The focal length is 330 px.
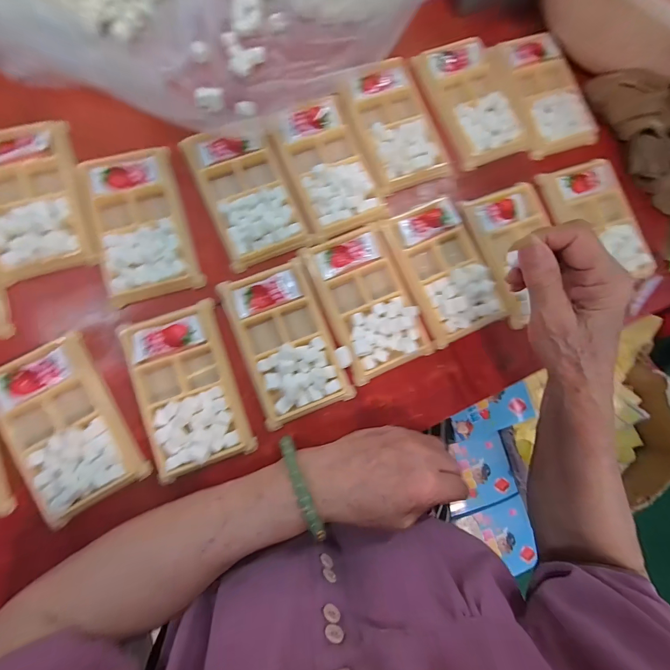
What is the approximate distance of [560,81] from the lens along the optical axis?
363 mm

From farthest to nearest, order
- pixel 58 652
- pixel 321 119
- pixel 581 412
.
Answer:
pixel 321 119 > pixel 581 412 > pixel 58 652

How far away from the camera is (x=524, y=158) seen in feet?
1.171

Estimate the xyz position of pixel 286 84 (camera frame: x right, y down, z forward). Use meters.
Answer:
(-0.048, -0.244, 0.326)

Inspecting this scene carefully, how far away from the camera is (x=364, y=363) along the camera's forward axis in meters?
0.301

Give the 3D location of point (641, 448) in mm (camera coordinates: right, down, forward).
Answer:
(769, 284, 836)

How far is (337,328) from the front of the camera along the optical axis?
0.307 m

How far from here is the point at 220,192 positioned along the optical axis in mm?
313

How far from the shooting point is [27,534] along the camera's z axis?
26.2 cm

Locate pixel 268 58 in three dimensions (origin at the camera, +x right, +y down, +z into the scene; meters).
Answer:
(-0.066, -0.272, 0.328)

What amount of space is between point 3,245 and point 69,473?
198 mm

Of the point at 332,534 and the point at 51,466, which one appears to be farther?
the point at 332,534

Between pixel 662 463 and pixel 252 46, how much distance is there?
114.8cm

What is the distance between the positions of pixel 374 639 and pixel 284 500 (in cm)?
10.1

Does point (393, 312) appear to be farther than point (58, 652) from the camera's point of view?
Yes

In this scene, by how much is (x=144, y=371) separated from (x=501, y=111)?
428mm

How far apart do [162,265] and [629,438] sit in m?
1.105

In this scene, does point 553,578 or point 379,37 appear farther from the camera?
point 379,37

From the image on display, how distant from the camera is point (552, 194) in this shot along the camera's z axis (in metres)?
0.350

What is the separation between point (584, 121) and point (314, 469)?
0.450 metres

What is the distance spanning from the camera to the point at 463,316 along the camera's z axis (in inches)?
12.35

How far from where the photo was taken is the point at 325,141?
1.067 feet

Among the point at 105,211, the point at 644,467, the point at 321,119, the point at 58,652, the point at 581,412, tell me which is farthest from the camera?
the point at 644,467
